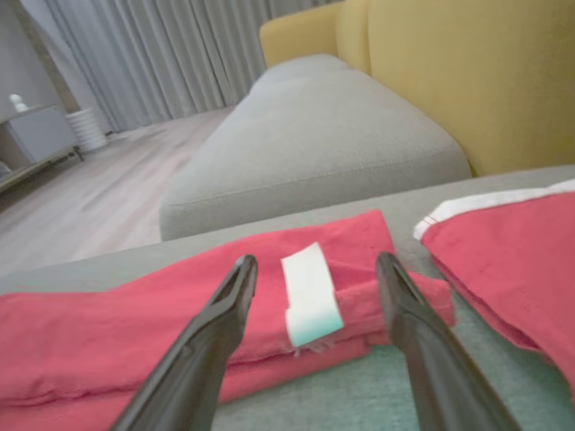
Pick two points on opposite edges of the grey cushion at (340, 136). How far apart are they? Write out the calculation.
Actual span ≈ 48.7 cm
Opposite edges: (182, 169), (428, 118)
Apparent span = √((428 - 182)² + (169 - 118)²) = 251 px
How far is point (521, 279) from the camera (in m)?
0.140
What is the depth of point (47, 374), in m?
0.155
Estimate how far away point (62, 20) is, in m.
2.754
